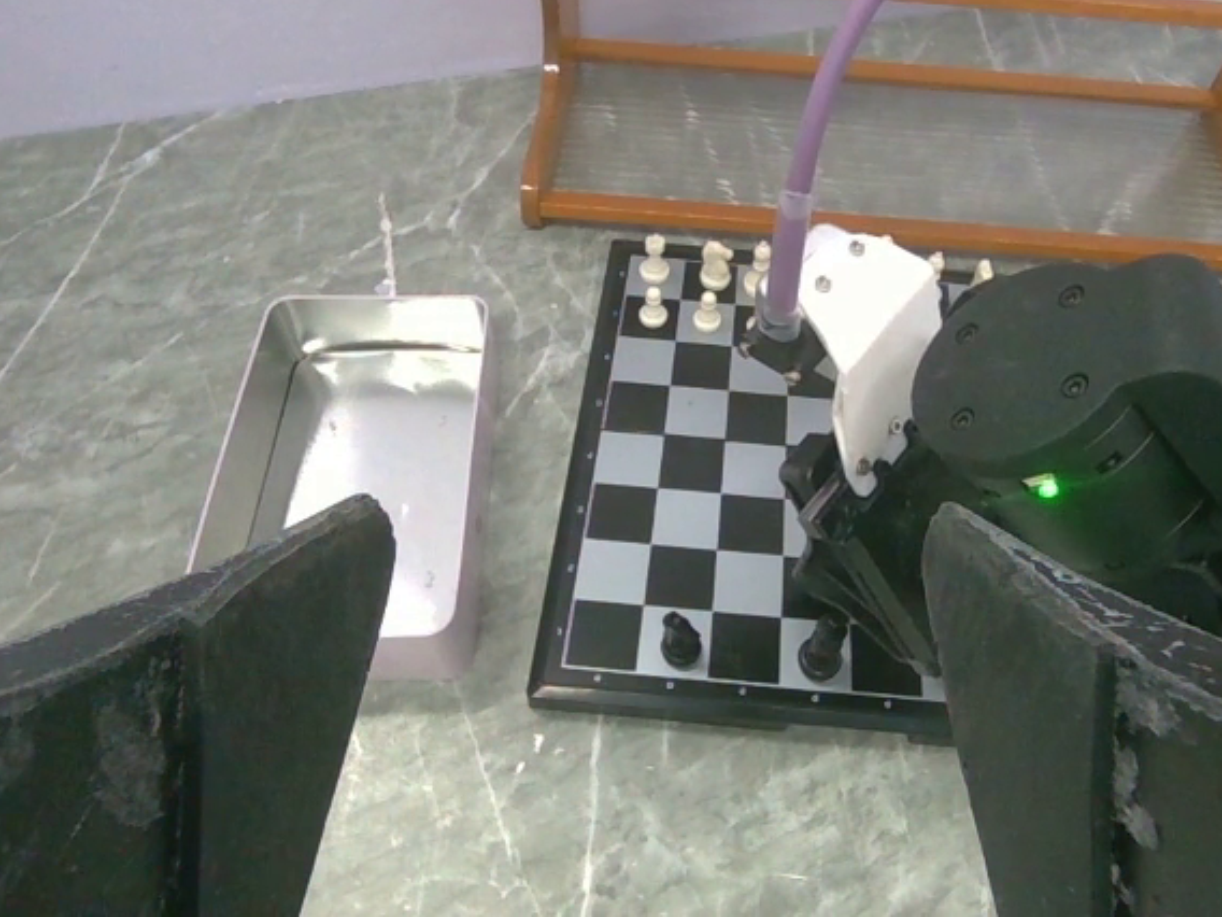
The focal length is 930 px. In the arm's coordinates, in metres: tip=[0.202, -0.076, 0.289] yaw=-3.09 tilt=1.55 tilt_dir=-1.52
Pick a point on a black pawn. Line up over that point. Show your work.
Black pawn: at (678, 631)
Where the gripper would land: (635, 878)
Offset right in the picture ≈ 0.015 m
Offset up in the picture ≈ 0.091 m
Picture right, in the arm's axes = (cos(yaw), sin(yaw)) = (cos(-3.09), sin(-3.09)) = (-0.999, -0.052)
Picture up, in the arm's axes = (-sin(yaw), cos(yaw)) = (0.052, -0.999)
Move = offset right × picture right + offset up × picture up = 0.015 × (-0.999, -0.052) + 0.091 × (0.052, -0.999) = (-0.010, -0.092) m
New position = tip + move = (0.202, -0.076) + (-0.010, -0.092) = (0.192, -0.168) m
Distance to move = √((-0.010)² + (-0.092)²) = 0.093 m
Lined up before the move (within 0.02 m)? 0.093 ≥ 0.02, so no
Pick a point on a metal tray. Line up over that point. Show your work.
Metal tray: at (362, 420)
Where the gripper would land: (635, 878)
Offset right in the picture ≈ -0.157 m
Offset up in the picture ≈ 0.221 m
Picture right, in the arm's axes = (cos(yaw), sin(yaw)) = (cos(-3.09), sin(-3.09)) = (-0.999, -0.052)
Picture up, in the arm's axes = (-sin(yaw), cos(yaw)) = (0.052, -0.999)
Move = offset right × picture right + offset up × picture up = -0.157 × (-0.999, -0.052) + 0.221 × (0.052, -0.999) = (0.168, -0.213) m
New position = tip + move = (0.202, -0.076) + (0.168, -0.213) = (0.370, -0.289) m
Distance to move = √(0.168² + (-0.213)²) = 0.271 m
Lined up before the move (within 0.02 m)? 0.271 ≥ 0.02, so no
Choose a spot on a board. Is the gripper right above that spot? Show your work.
Board: at (678, 534)
Where the gripper would land: (635, 878)
Offset right in the picture ≈ 0.015 m
Offset up in the picture ≈ 0.147 m
Picture right, in the arm's axes = (cos(yaw), sin(yaw)) = (cos(-3.09), sin(-3.09)) = (-0.999, -0.052)
Picture up, in the arm's axes = (-sin(yaw), cos(yaw)) = (0.052, -0.999)
Move = offset right × picture right + offset up × picture up = 0.015 × (-0.999, -0.052) + 0.147 × (0.052, -0.999) = (-0.007, -0.148) m
New position = tip + move = (0.202, -0.076) + (-0.007, -0.148) = (0.195, -0.224) m
Distance to move = √((-0.007)² + (-0.148)²) = 0.148 m
Lined up (within 0.02 m)? 0.148 ≥ 0.02, so no
